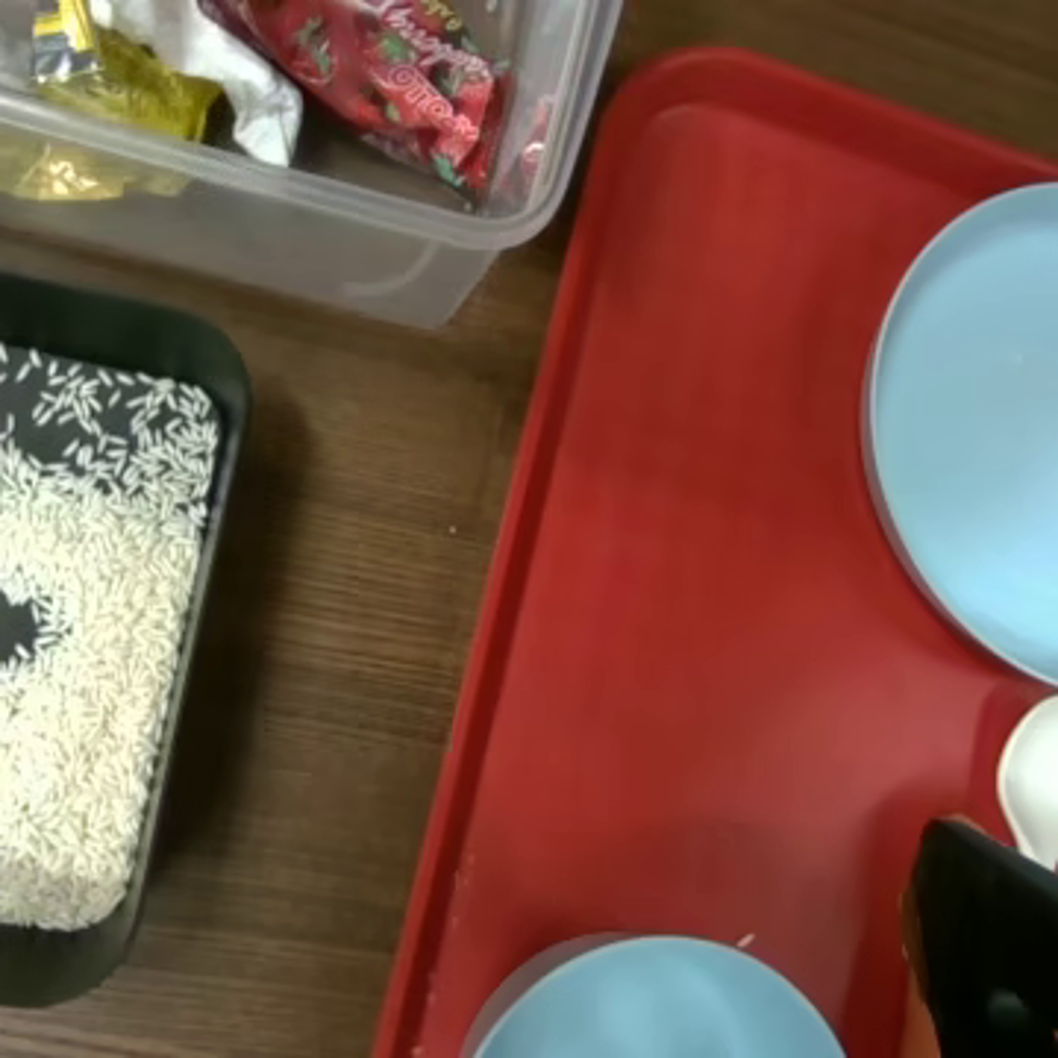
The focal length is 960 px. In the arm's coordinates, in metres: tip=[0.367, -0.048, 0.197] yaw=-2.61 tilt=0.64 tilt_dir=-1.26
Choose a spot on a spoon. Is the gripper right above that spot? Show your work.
Spoon: at (1050, 745)
Spot straight below the gripper: (339, 745)
Gap right in the image ≈ 0.242 m
Gap up in the image ≈ 0.001 m
Image right, in the arm's axes = (cos(yaw), sin(yaw)) = (cos(-2.61), sin(-2.61)) = (-0.862, -0.507)
Image up, in the arm's axes = (-sin(yaw), cos(yaw)) = (0.507, -0.862)
Move = gap right · image right + gap up · image up = 0.242 · (-0.862, -0.507) + 0.001 · (0.507, -0.862) = (-0.208, -0.124) m
Goal = tip + move = (0.367, -0.048) + (-0.208, -0.124) = (0.159, -0.172) m
Distance to move = √((-0.208)² + (-0.124)²) = 0.242 m
Lined up (within 0.02 m)? 0.242 ≥ 0.02, so no
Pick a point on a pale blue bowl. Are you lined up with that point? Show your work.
Pale blue bowl: at (618, 997)
Spot straight below the gripper: (339, 745)
Gap right in the image ≈ 0.088 m
Gap up in the image ≈ -0.076 m
Image right, in the arm's axes = (cos(yaw), sin(yaw)) = (cos(-2.61), sin(-2.61)) = (-0.862, -0.507)
Image up, in the arm's axes = (-sin(yaw), cos(yaw)) = (0.507, -0.862)
Move = gap right · image right + gap up · image up = 0.088 · (-0.862, -0.507) + (-0.076) · (0.507, -0.862) = (-0.114, 0.021) m
Goal = tip + move = (0.367, -0.048) + (-0.114, 0.021) = (0.253, -0.027) m
Distance to move = √((-0.114)² + 0.021²) = 0.116 m
Lined up (within 0.02 m)? 0.116 ≥ 0.02, so no
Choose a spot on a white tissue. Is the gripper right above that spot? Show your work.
White tissue: at (195, 45)
Spot straight below the gripper: (339, 745)
Gap right in the image ≈ -0.050 m
Gap up in the image ≈ 0.205 m
Image right, in the arm's axes = (cos(yaw), sin(yaw)) = (cos(-2.61), sin(-2.61)) = (-0.862, -0.507)
Image up, in the arm's axes = (-sin(yaw), cos(yaw)) = (0.507, -0.862)
Move = gap right · image right + gap up · image up = -0.050 · (-0.862, -0.507) + 0.205 · (0.507, -0.862) = (0.147, -0.151) m
Goal = tip + move = (0.367, -0.048) + (0.147, -0.151) = (0.514, -0.199) m
Distance to move = √(0.147² + (-0.151)²) = 0.211 m
Lined up (within 0.02 m)? 0.211 ≥ 0.02, so no
